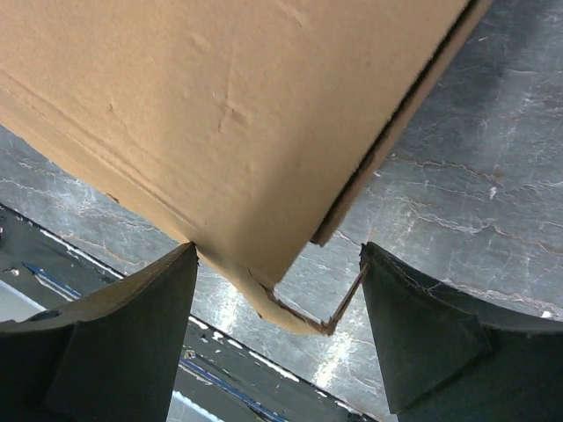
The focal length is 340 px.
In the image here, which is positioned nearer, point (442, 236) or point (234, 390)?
point (442, 236)

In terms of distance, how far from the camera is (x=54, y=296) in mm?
376

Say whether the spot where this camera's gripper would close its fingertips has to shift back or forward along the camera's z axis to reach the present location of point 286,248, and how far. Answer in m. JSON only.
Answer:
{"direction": "back", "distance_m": 0.026}

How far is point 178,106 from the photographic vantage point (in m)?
0.121

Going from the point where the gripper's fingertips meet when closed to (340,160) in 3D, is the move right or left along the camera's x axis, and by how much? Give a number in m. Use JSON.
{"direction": "right", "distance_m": 0.021}

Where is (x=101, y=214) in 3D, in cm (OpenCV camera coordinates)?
(-15.8, 0.2, 30.0)

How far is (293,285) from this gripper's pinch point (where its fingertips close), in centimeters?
10.7

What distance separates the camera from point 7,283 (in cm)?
40.6

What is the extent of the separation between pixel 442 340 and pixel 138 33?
13.1cm

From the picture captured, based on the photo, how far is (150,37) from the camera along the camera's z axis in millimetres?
117

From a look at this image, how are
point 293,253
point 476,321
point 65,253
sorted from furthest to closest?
point 65,253 > point 293,253 > point 476,321

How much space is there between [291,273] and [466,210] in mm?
120

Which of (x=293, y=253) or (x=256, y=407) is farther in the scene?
(x=256, y=407)

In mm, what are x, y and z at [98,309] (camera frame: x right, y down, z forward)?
(-42, 22, 78)

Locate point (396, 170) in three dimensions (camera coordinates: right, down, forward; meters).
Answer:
(0.064, -0.023, 0.190)

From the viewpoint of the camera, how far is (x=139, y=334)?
8.9 centimetres

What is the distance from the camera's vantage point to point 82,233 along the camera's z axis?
32.1cm

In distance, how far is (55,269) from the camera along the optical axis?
1.180 ft

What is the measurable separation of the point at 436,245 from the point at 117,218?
250 millimetres

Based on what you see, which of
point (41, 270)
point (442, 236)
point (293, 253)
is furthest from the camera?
point (41, 270)

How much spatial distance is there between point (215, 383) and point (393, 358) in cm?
27.1

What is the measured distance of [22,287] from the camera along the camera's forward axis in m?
0.395

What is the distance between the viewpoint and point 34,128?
154 mm

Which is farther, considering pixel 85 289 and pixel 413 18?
pixel 85 289

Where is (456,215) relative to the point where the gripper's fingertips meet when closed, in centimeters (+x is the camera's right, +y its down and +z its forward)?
(9.8, -1.5, 3.8)

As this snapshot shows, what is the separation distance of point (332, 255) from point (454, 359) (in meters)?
0.158

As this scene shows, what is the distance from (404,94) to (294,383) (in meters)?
0.265
